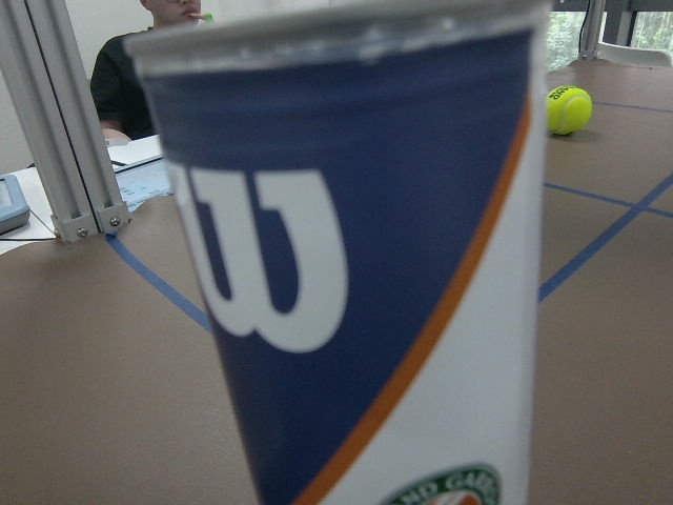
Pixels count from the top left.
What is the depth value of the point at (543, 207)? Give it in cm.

49.7 cm from the camera.

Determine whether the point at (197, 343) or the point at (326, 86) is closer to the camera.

I'd say the point at (326, 86).

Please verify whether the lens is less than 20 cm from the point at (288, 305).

yes

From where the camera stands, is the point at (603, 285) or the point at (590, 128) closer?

That's the point at (603, 285).

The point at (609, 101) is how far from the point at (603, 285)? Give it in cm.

About 61.1 cm.

